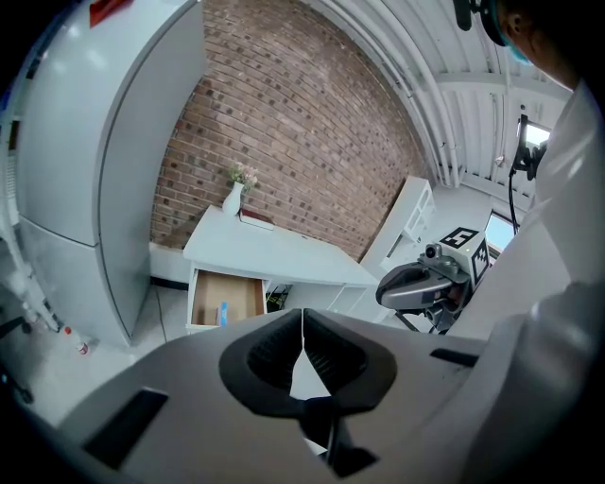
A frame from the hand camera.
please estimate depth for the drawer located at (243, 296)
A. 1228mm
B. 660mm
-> B. 660mm
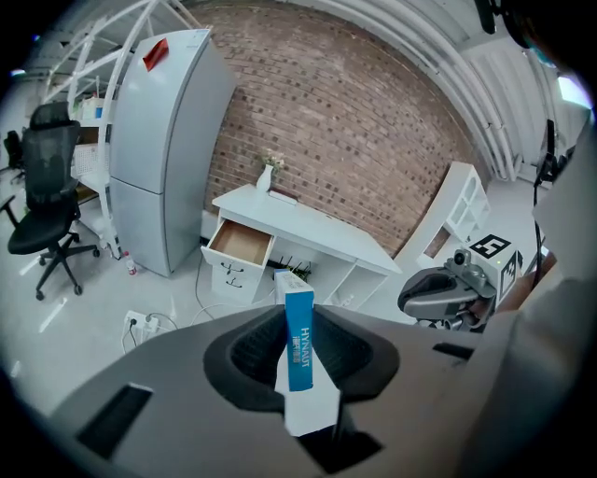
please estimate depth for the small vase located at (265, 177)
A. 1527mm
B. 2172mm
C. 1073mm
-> C. 1073mm
